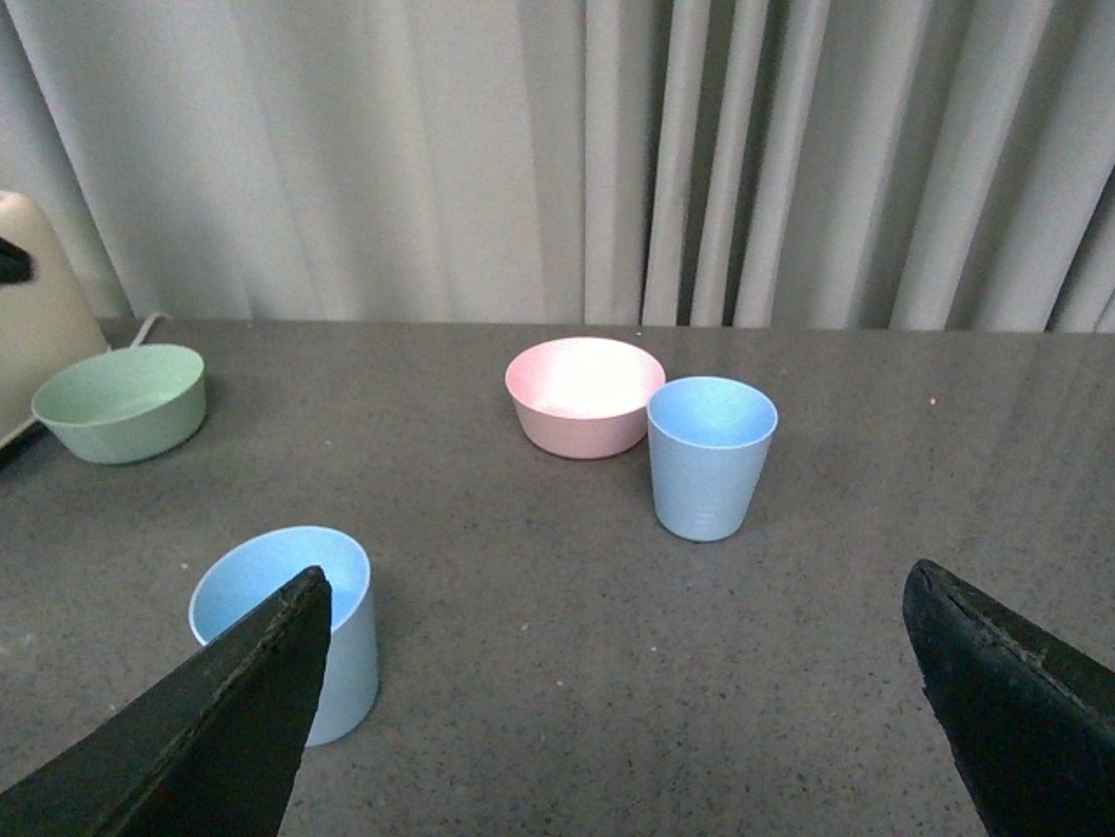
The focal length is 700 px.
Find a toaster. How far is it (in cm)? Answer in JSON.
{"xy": [47, 323], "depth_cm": 56.9}
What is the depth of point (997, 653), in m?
0.08
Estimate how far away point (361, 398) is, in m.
0.60
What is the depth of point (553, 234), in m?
0.66
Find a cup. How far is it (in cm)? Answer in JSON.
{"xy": [715, 426], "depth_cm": 45.4}
